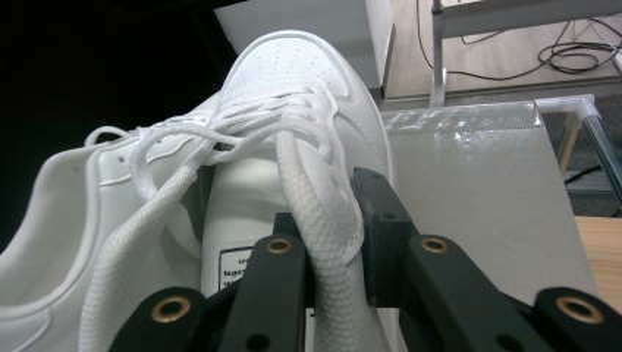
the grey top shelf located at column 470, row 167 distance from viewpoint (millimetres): 227
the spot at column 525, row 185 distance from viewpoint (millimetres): 205
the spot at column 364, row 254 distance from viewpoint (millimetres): 82
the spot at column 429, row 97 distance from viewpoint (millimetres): 1604
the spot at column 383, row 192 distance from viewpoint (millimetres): 92
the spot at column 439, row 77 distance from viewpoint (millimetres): 1550
